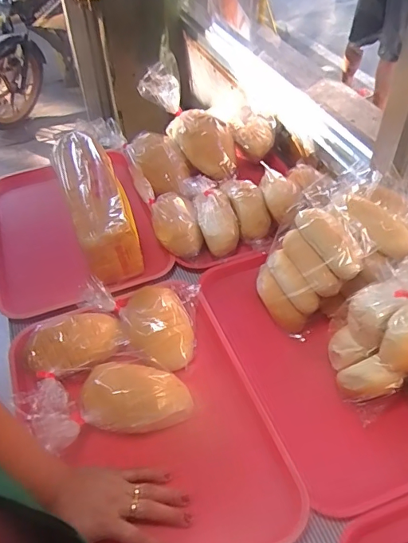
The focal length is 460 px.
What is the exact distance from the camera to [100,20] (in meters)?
1.355

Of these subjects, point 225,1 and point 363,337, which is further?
point 225,1

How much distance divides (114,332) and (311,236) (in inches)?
12.16

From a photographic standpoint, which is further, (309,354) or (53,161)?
(53,161)

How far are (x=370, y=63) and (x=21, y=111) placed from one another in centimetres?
191.0

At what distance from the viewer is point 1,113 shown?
95.02 inches

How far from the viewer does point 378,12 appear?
2.349m

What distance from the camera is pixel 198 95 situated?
4.487 feet

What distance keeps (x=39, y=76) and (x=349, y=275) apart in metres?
2.332

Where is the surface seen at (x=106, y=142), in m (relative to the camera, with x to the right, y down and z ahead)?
(-0.212, -0.282, 0.987)

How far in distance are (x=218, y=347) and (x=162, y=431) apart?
0.152 m

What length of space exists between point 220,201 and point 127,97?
0.949 m

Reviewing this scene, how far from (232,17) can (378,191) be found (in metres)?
0.651

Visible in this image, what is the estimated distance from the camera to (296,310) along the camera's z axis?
0.661 meters

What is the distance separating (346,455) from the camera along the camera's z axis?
59.5 centimetres

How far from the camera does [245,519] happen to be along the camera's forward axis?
20.05 inches

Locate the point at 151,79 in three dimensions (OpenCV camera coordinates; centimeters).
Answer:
(-10.2, -37.1, 87.7)

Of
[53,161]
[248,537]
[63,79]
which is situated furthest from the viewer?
[63,79]

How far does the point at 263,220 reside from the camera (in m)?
0.774

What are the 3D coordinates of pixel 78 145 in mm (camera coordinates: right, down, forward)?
(-241, -243, 871)

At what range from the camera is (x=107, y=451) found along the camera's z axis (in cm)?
58.2

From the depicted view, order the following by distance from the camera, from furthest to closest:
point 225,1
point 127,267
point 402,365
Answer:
point 225,1, point 127,267, point 402,365
